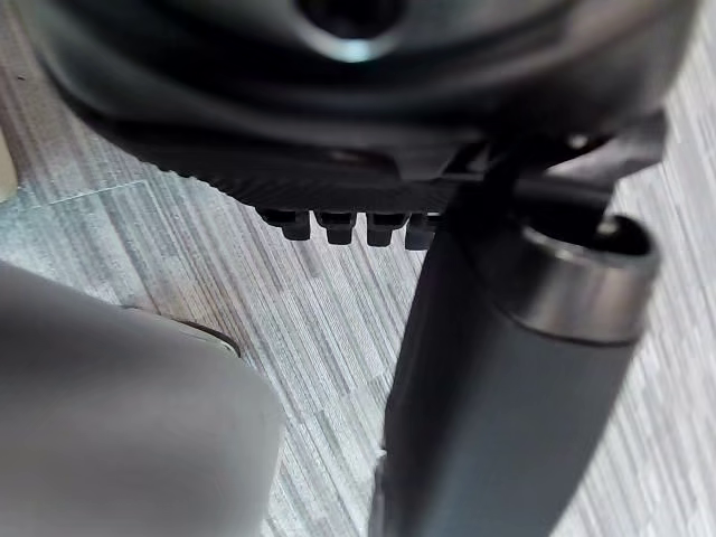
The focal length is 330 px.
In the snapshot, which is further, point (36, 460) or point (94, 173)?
point (94, 173)

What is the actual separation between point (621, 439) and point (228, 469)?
119.2cm

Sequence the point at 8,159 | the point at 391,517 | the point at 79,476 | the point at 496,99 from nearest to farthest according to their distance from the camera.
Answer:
the point at 496,99
the point at 391,517
the point at 79,476
the point at 8,159

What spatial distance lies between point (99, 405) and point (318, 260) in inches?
21.96

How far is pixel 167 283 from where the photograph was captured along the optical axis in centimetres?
55.4

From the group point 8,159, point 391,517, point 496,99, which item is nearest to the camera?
point 496,99

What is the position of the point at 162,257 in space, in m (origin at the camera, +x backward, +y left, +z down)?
(-0.553, 0.346, -0.048)

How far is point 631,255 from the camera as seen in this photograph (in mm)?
46

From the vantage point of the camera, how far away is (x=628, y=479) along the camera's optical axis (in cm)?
97.7

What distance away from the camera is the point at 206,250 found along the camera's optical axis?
57.9 centimetres

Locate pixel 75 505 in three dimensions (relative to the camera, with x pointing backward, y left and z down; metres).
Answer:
(-0.088, 0.080, 0.059)

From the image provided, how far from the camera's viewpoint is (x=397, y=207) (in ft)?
0.210

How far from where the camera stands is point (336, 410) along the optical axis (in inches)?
26.06

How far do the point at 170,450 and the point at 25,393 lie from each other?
1.99 inches

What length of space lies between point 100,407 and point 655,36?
15.5 cm

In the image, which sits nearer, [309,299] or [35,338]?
[35,338]

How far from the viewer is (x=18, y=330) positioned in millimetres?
107

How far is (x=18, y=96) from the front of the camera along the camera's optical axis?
1.605ft

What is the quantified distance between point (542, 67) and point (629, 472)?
1329 mm

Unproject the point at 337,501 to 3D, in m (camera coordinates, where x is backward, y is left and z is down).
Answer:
(-0.659, 0.068, 0.424)

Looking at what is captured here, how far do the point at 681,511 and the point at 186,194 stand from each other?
5.610 feet

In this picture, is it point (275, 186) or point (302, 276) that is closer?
point (275, 186)

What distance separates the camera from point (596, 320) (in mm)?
42
